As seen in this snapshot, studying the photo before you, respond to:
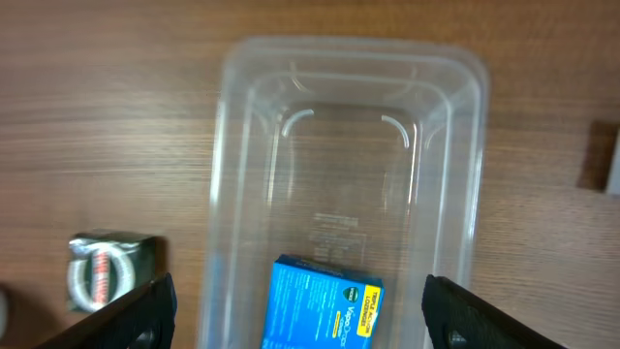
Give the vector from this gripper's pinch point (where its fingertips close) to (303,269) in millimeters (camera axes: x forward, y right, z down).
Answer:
(130, -2, 34)

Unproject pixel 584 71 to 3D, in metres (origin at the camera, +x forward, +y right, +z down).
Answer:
(0.231, 0.206, -0.076)

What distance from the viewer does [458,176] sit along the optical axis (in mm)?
236

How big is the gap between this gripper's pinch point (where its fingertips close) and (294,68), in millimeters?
149

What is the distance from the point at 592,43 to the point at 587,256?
15.8 centimetres

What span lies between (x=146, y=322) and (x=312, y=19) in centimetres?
24.3

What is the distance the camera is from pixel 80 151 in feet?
0.909

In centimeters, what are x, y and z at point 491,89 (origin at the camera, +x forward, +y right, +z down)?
(23.9, 14.2, -6.4)

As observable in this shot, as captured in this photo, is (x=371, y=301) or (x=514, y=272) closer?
(x=371, y=301)

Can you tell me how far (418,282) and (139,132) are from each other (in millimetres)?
264

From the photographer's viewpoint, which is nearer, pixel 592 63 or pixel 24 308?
pixel 592 63

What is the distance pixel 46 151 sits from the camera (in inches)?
11.04

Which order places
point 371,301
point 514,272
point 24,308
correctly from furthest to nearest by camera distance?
1. point 24,308
2. point 514,272
3. point 371,301

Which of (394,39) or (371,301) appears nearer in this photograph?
(371,301)

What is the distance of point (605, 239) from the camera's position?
23.1cm

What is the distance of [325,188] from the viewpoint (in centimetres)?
25.3

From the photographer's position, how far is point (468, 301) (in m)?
0.074

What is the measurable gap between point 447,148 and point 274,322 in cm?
18.1

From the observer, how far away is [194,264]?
266 millimetres

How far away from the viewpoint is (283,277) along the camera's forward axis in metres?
0.225

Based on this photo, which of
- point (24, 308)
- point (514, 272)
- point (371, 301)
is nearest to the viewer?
point (371, 301)

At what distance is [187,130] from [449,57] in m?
0.208

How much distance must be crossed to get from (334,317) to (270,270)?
0.217 feet

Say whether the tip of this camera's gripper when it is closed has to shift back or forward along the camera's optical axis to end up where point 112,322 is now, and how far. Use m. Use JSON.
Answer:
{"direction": "back", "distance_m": 0.031}

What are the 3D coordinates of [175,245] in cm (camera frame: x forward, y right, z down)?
(26.8, -11.2, 6.2)

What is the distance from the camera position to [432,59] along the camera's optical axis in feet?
0.665

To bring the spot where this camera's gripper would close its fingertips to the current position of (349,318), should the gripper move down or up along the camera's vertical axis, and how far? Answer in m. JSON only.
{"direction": "down", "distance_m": 0.066}
